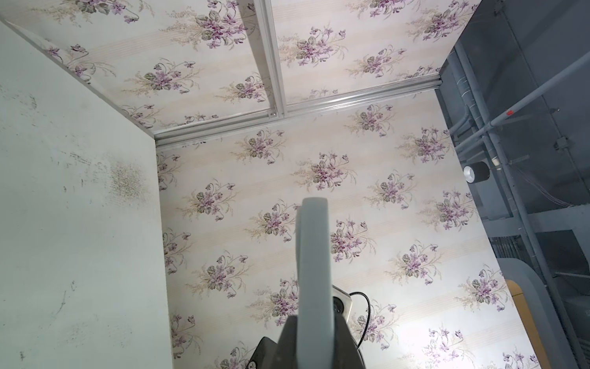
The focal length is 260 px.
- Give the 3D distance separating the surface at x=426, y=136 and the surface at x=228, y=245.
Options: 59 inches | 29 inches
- 29 inches
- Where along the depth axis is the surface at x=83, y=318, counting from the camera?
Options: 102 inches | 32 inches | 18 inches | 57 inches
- 18 inches
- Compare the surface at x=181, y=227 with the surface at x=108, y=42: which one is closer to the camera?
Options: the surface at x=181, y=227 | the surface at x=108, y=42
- the surface at x=108, y=42
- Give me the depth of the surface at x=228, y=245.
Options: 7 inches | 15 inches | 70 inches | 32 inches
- 32 inches
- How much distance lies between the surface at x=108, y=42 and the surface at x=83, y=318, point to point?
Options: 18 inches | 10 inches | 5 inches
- 18 inches
